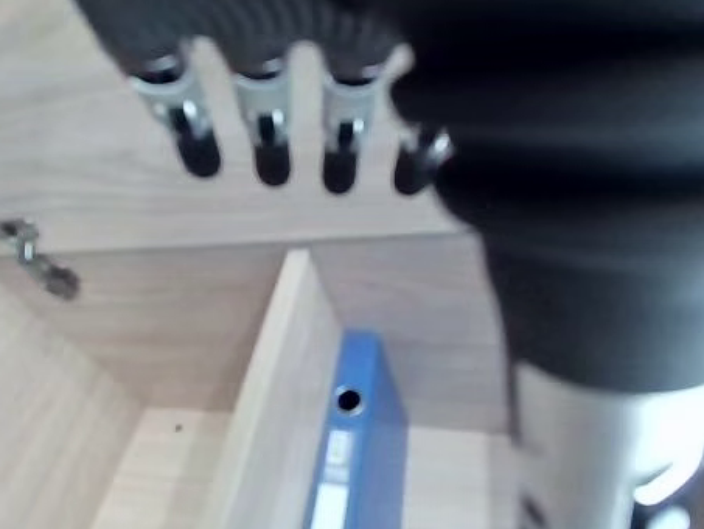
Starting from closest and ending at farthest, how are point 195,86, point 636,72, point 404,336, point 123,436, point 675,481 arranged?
point 636,72 → point 675,481 → point 195,86 → point 404,336 → point 123,436

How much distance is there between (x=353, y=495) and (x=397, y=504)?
17.3 cm

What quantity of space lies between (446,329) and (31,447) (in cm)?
50.2

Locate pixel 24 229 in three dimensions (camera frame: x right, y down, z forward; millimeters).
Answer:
(-302, -32, 415)

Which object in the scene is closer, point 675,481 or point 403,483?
point 675,481

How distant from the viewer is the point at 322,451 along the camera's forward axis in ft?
1.300

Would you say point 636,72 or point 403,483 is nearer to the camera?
point 636,72

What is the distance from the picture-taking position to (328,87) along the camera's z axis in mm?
105

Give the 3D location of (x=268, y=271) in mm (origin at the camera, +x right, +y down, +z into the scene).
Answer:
(-73, 6, 398)

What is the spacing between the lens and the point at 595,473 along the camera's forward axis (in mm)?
68

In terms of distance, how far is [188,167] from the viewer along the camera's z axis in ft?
0.447

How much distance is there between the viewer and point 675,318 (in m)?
0.053

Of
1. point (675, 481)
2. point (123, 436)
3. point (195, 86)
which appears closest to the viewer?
point (675, 481)

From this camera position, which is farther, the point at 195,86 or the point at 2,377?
the point at 2,377

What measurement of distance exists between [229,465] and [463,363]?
0.263m

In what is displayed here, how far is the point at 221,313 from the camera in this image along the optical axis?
46.1 cm

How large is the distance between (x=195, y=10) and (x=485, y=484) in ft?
1.955

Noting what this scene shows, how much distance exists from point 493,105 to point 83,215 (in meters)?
0.418

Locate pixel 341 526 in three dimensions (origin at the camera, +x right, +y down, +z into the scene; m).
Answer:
(-0.009, 0.203, 0.360)

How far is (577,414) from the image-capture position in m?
0.064

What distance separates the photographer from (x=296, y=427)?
35.2 centimetres

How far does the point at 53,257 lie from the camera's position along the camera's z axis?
0.434 meters
